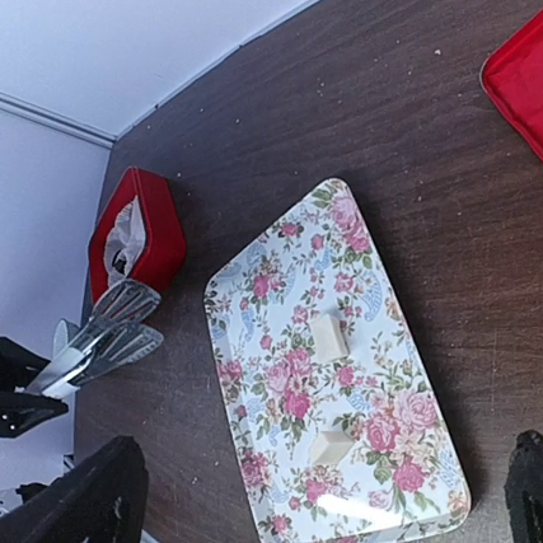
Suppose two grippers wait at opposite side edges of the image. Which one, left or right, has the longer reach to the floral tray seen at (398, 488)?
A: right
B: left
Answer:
B
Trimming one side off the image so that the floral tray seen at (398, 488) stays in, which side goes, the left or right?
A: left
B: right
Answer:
A
